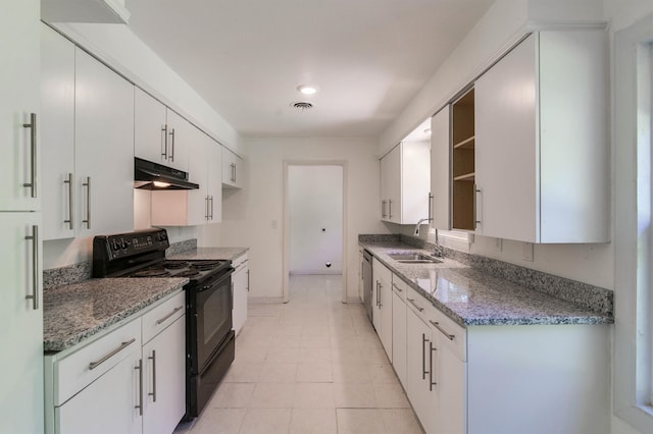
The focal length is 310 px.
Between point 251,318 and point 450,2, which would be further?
point 251,318

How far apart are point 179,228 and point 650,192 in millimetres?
3378

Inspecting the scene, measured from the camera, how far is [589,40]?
51.9 inches

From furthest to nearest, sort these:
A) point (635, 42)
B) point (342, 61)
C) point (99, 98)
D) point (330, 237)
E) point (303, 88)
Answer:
point (330, 237) > point (303, 88) > point (342, 61) > point (99, 98) > point (635, 42)

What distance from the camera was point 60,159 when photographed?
1347 mm

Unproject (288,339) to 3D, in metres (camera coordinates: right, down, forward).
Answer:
(-0.40, 1.29, 3.26)

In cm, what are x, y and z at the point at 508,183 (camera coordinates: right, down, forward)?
(88, -16, 150)

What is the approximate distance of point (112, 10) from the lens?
47.9 inches

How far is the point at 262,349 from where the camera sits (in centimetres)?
301

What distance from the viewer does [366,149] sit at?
15.1 feet

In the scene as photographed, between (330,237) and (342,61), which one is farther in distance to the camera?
(330,237)

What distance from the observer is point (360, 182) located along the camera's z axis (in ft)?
15.1

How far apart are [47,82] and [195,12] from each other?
0.82 meters

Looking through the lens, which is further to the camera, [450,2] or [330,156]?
[330,156]

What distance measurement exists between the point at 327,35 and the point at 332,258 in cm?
540

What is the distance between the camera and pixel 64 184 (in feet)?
4.51

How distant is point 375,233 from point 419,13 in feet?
10.5

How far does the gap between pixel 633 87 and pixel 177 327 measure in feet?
7.97

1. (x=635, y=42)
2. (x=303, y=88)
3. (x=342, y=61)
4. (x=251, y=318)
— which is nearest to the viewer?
(x=635, y=42)

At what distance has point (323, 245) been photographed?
691cm

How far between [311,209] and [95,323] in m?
5.83

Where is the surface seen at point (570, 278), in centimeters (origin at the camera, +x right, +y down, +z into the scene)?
(115, 29, 146)

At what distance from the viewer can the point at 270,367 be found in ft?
8.77
